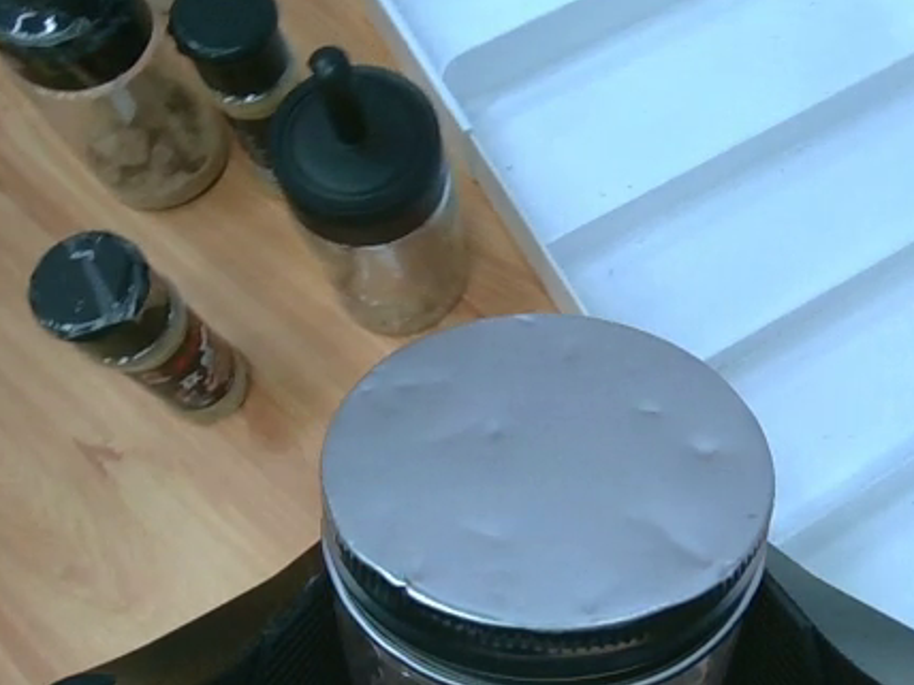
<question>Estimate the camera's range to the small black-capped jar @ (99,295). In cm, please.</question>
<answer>27.4 cm.</answer>
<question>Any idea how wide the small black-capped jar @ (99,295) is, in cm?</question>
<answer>3.8 cm.</answer>
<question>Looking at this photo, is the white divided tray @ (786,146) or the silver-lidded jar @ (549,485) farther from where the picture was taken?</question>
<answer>The white divided tray.</answer>
